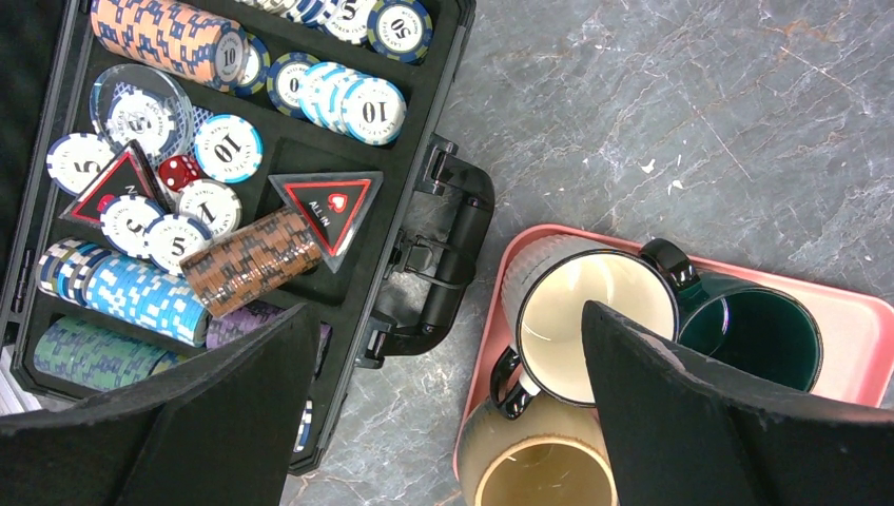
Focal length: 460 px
To be in line with the teal cup @ (750,326), the fingertips should slide 206 millimeters right.
The along-axis distance from the fingertips to the teal cup @ (750,326) works out to 78 millimeters.
To grasp the pink tray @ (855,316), the jaws have to slide right.
